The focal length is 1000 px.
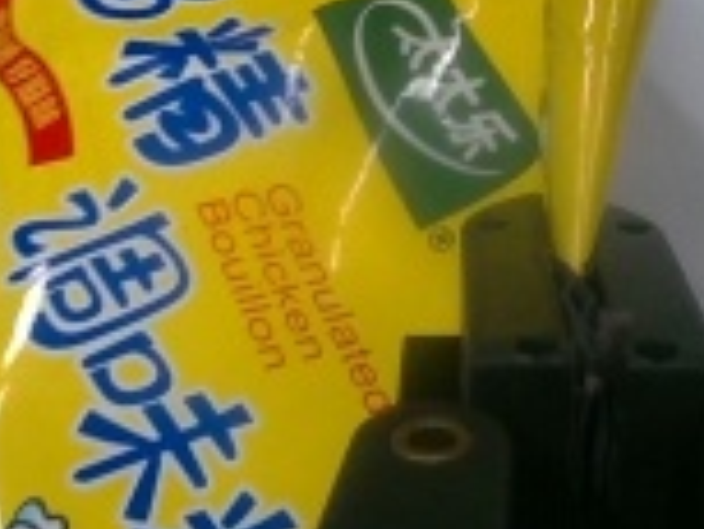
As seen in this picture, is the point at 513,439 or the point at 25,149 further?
the point at 25,149

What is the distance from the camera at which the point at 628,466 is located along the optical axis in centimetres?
7.5

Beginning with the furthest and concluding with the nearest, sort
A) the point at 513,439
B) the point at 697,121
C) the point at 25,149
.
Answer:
the point at 697,121, the point at 25,149, the point at 513,439

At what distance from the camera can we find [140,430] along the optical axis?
11.4cm

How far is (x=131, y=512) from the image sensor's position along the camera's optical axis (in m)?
0.11

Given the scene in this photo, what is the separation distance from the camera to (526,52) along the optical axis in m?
0.10

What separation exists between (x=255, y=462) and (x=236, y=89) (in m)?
0.04

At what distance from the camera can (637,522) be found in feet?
0.25

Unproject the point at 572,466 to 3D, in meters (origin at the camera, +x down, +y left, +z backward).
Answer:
(0.016, -0.017, -0.078)

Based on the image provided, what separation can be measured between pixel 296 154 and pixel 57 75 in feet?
0.15

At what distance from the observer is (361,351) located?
0.10 metres

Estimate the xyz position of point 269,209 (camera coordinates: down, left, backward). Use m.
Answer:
(-0.006, 0.008, -0.108)

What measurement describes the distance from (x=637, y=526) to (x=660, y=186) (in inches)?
3.68

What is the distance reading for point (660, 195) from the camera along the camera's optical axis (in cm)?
15.8

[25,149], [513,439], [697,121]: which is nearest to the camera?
[513,439]

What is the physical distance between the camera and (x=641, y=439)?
0.07 meters

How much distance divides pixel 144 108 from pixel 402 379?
0.06 meters

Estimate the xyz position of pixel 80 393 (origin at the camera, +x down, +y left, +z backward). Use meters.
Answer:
(0.014, 0.030, -0.116)

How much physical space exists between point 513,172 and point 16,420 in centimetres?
6.2

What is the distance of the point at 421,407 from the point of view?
0.249 feet

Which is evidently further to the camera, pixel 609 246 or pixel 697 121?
pixel 697 121
